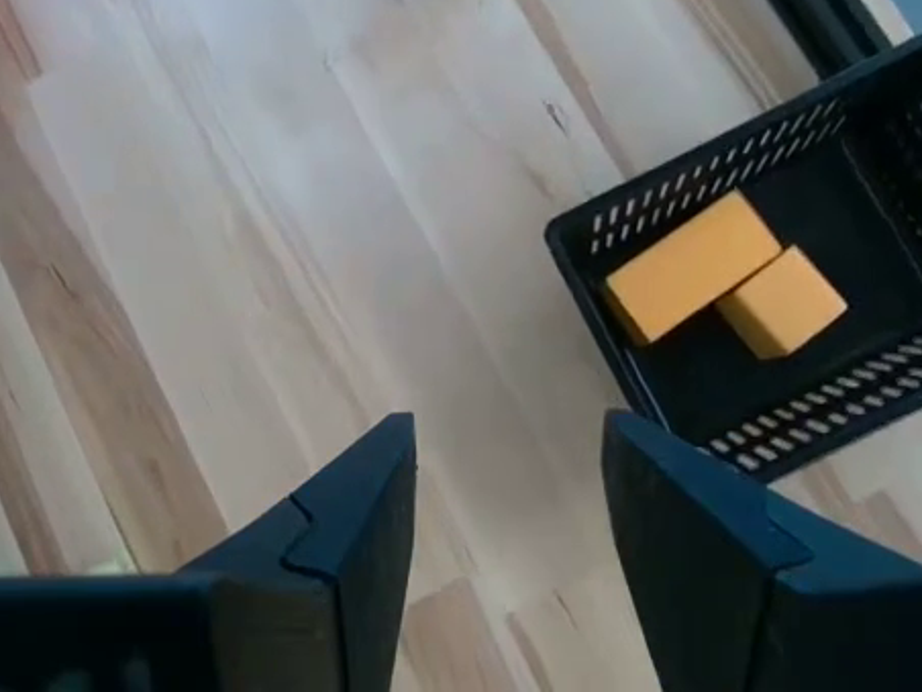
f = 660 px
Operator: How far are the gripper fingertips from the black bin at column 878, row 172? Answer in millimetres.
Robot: approx. 251 mm
